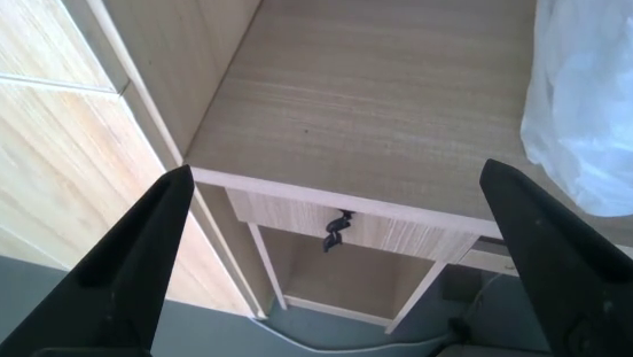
The camera sees pixel 392,200 at a depth of 35.2 centimetres.
Measured point to point, pixel 91,88 and pixel 220,111 are 14.5 centimetres apart.
From where the picture was taken, pixel 384,303 is about 86.7 centimetres away.
Of pixel 133,282 and pixel 340,238, the one nearer the lens is pixel 133,282.
The camera sees pixel 403,134 at a depth of 39.3 centimetres.
Comparing pixel 220,111 and pixel 91,88, the more distant object is pixel 220,111.
As the crow flies, pixel 392,200 to pixel 133,282 is 29.1 centimetres.
